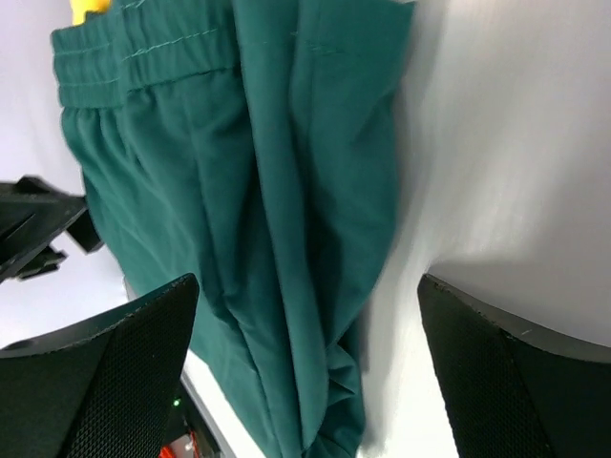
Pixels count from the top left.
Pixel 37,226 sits 0.29 m from the camera.
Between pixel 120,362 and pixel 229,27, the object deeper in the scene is pixel 229,27.
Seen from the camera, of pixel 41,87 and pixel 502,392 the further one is pixel 41,87.
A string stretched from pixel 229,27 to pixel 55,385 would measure 0.13 m.
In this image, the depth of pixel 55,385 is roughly 0.07 m.
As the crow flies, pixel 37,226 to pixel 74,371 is 0.28 m.
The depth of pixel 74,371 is 0.07 m.
